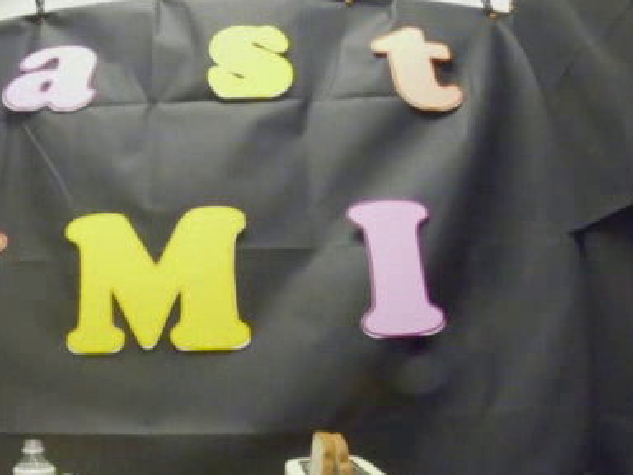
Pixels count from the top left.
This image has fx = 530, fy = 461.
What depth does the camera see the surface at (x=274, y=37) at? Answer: Close to 118.7 cm.
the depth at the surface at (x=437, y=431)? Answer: Maybe 94.0 cm.
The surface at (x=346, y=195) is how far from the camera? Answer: 107.1 cm.
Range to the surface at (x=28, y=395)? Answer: That's 84.3 cm.
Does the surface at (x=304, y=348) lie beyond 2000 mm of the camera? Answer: No.
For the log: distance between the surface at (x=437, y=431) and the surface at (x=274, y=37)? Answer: Looks like 104.8 cm.
